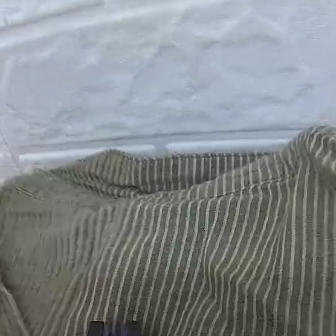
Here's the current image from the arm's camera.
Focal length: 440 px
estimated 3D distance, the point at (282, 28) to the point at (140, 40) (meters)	0.066
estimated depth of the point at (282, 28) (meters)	0.187
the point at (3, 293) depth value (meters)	0.172
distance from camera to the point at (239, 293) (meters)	0.144
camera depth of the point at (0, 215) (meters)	0.223
